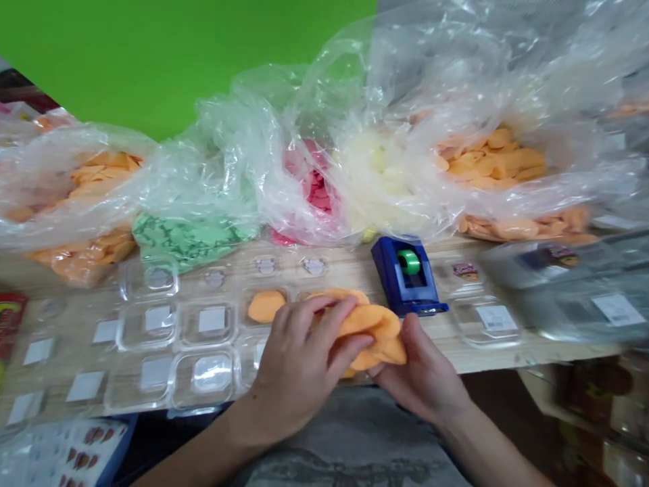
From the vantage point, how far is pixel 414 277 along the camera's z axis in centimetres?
30.5

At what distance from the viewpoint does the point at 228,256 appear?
37.0cm

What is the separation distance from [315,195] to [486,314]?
365mm

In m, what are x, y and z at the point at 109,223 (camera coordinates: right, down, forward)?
(-0.360, -0.044, 0.325)

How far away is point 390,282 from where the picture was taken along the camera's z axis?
0.325 metres

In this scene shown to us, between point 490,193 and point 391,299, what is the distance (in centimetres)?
24.3

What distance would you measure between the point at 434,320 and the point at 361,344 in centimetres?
20.2

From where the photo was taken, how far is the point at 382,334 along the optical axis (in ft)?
0.612

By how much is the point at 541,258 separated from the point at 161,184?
0.571 m

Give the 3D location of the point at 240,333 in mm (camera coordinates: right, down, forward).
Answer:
(-119, 168, 291)

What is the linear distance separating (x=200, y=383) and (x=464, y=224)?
1.719 ft

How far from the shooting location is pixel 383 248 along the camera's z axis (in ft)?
1.081

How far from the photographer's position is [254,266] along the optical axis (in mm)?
369

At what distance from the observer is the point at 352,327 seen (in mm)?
194

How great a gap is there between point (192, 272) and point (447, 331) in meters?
0.420

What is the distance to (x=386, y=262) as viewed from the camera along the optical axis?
32.8cm

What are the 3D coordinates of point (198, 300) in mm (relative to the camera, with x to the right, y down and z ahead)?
(-200, 119, 320)

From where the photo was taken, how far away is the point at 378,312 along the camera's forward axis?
19.0 cm
